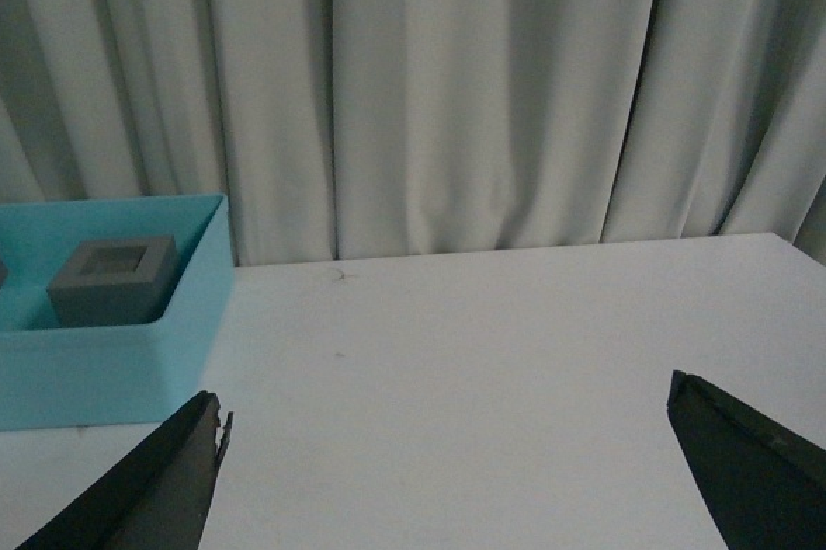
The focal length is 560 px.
[request] How far ahead, along the approach direction, is the blue box at (56, 389) from the gripper fingers in cm? Digits only.
[reply] 24.7
[request] sideways move needed to align with the blue box at (56, 389) in cm? Digits only. Use signs: + is right.
[reply] -25.5
